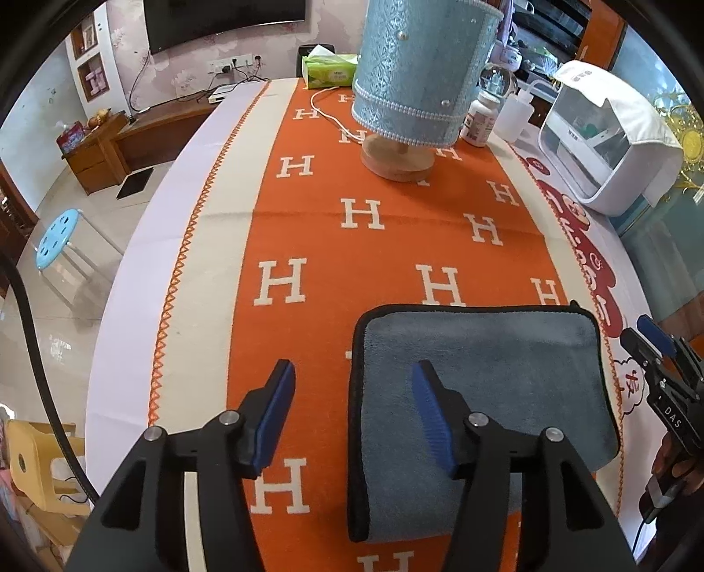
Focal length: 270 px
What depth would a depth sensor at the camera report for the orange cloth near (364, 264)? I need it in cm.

25.3

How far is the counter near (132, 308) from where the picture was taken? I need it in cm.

21.0

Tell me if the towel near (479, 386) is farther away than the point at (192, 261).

No

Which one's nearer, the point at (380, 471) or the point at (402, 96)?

point at (380, 471)

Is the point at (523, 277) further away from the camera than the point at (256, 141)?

No

